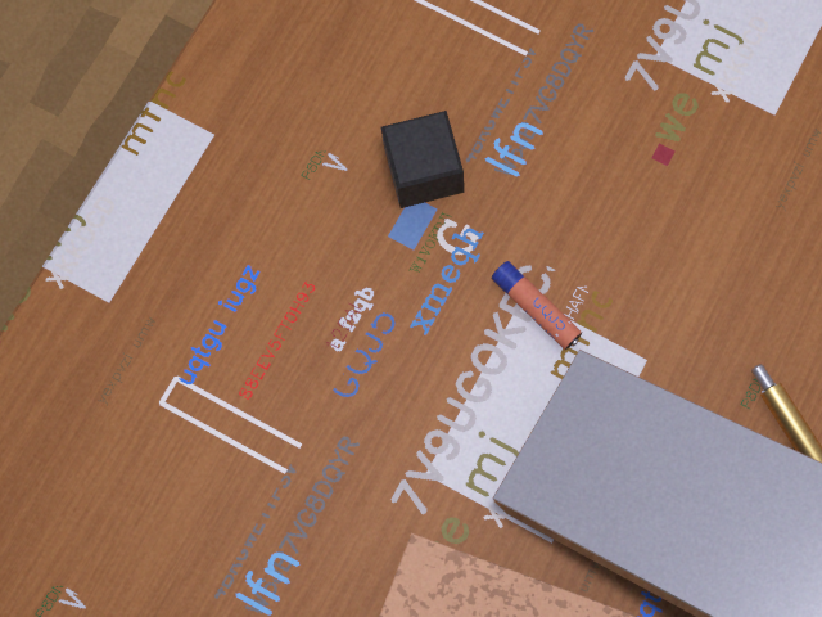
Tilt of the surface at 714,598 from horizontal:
19°
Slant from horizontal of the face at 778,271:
0°
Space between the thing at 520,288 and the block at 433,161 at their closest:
3.7cm
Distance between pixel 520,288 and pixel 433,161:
6.4cm
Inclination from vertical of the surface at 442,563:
80°
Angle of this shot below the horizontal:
75°
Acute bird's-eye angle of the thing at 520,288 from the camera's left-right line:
46°
